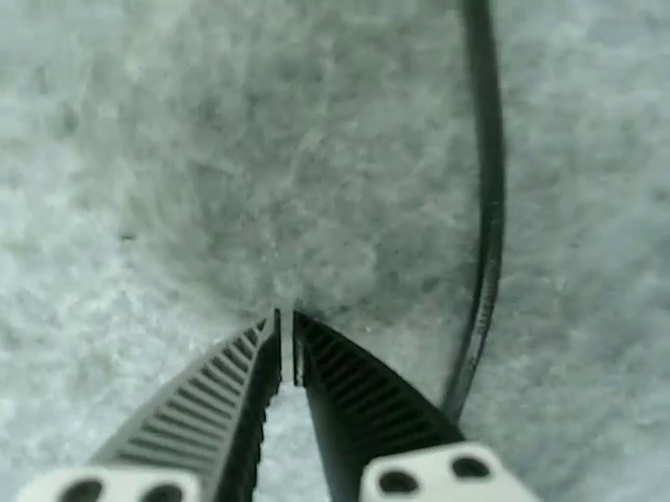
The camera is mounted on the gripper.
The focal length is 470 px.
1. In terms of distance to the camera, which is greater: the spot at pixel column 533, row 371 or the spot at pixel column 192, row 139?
the spot at pixel column 533, row 371
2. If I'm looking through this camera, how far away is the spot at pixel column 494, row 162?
about 10.2 centimeters
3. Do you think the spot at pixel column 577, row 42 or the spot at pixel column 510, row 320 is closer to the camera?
the spot at pixel column 577, row 42
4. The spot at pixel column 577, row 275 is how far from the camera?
about 11.3 centimeters
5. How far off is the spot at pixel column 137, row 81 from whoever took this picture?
about 9.6 centimeters
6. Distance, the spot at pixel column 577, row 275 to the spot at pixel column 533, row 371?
about 2.9 centimeters
